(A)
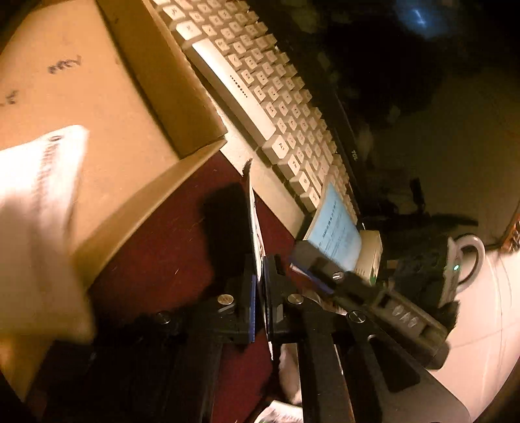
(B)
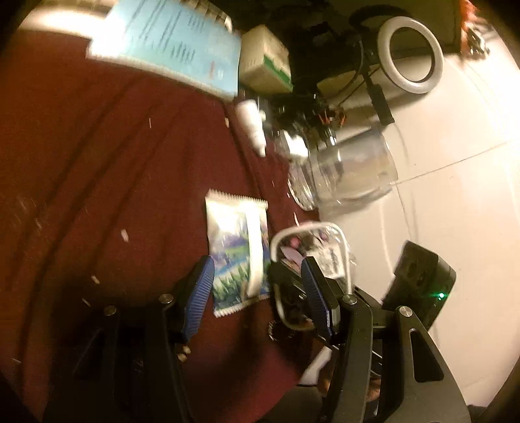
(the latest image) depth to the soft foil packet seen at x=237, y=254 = 17.3 centimeters
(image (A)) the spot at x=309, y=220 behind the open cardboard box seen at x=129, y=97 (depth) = 15.3 centimeters
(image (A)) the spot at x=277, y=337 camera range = 6.7 centimeters
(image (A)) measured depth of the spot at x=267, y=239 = 19.5 centimeters
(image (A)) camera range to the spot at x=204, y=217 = 14.1 centimeters
